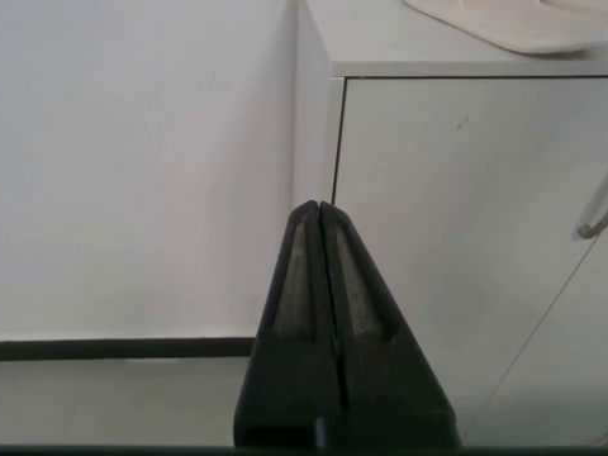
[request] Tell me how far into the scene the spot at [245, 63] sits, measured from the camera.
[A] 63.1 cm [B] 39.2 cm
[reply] B
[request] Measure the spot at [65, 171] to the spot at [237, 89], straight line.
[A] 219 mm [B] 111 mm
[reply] A
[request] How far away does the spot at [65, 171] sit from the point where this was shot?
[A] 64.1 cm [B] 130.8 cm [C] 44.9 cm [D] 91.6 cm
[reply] C
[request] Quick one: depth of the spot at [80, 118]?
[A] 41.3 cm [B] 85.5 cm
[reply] A
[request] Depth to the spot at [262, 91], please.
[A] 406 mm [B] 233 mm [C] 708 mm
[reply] A
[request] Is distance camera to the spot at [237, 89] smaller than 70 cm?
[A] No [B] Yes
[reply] B
